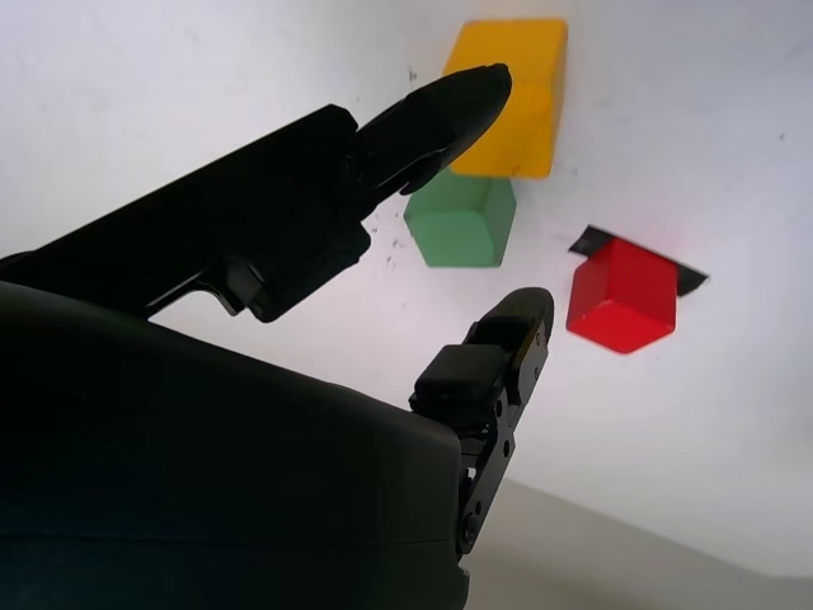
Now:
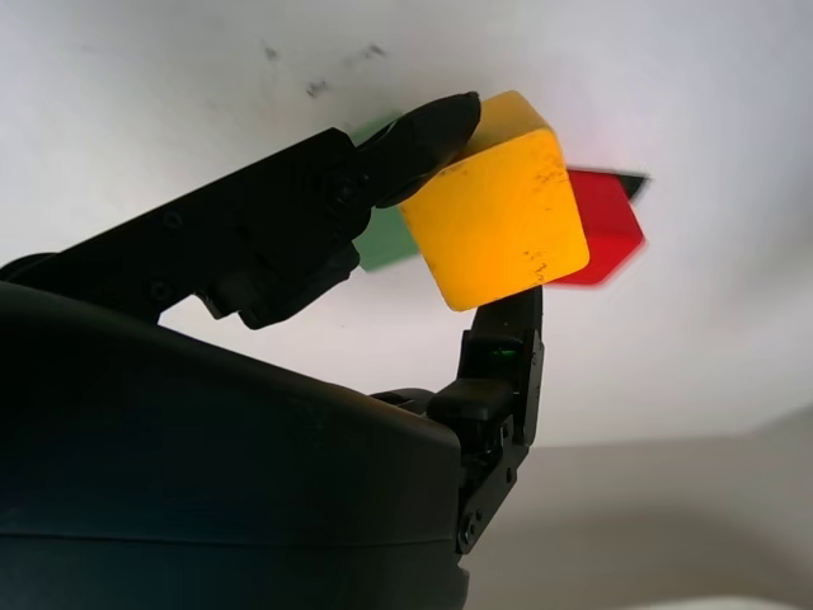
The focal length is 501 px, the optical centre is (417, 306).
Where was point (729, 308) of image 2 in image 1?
[771, 434]
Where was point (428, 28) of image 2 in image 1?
hidden
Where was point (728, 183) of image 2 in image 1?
[788, 310]
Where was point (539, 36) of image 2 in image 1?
[631, 126]
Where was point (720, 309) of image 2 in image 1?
[761, 431]
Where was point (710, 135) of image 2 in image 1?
[776, 259]
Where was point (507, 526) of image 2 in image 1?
[490, 555]
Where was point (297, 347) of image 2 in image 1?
[361, 311]
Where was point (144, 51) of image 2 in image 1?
[323, 47]
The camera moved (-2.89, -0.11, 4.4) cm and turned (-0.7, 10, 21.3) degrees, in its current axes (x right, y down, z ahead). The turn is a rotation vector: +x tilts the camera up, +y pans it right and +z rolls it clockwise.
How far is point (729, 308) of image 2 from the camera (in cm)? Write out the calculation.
Same point in image 1: (771, 434)
Lens distortion: small
With the camera's turn undone = (771, 434) rotated by (0.7, -10, -21.3) degrees = (672, 307)
Parallax in x = 672 - 729 = -57 px
Pixels from centre = 672 - 417 = 255 px
Depth = (focal length * move right - pixels from centre * move ahead) / parallax = (501 * (-2.89) - 255 * 4.4) / (-57) = (-1447.89 - 1122) / (-57) = -2569.89 / (-57) = 45.1 cm
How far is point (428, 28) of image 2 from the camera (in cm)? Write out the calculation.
Same point in image 1: hidden, so can't triangulate
Depth by eye ~ 20.3 cm
